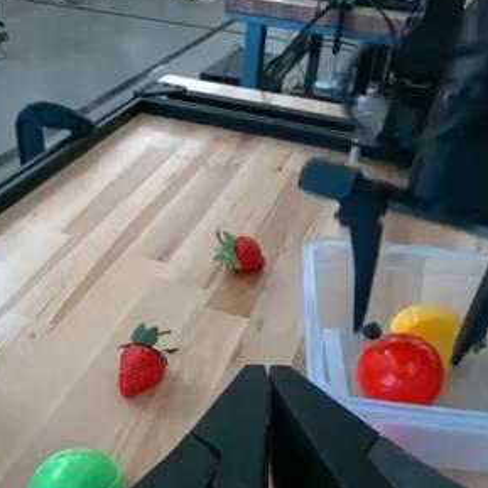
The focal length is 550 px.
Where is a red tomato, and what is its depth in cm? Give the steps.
Position in the image: (401, 368)
Edges: (358, 365), (444, 372)
Size in the image = √((444 - 358)² + (372 - 365)²) = 86 px
Actual size ≈ 5.3 cm
Depth = focal length · actual size / size in the image = 550 · 5.3 / 86 = 33.9 cm
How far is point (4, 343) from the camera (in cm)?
40.1
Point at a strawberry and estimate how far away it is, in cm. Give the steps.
Position in the image: (142, 368)
Edges: (125, 397), (157, 328)
Size in the image = √((157 - 125)² + (397 - 328)²) = 76 px
Actual size ≈ 5.4 cm
Depth = focal length · actual size / size in the image = 550 · 5.4 / 76 = 39.1 cm
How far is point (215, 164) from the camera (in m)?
0.665
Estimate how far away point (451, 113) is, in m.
0.297
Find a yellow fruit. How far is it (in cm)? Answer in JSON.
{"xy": [431, 321], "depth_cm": 38.2}
